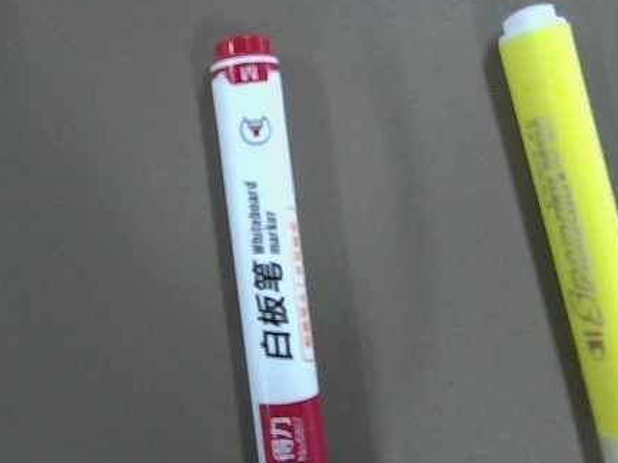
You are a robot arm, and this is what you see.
What is the distance between the camera and the spot at (604, 27)? (Unit: cm) Answer in JSON.
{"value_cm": 16.5}

What is the distance between the camera and the spot at (557, 435)? (Unit: cm) Answer in JSON.
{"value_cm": 16.5}

What is the distance between the camera and the spot at (20, 326)? (Unit: cm) Answer in JSON.
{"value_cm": 15.3}

What is the distance between the camera and the spot at (202, 95)? (Unit: cm) Answer in JSON.
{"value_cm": 15.7}

What is the distance between the camera and the spot at (120, 285)? (Unit: cm) Answer in JSON.
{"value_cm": 15.6}

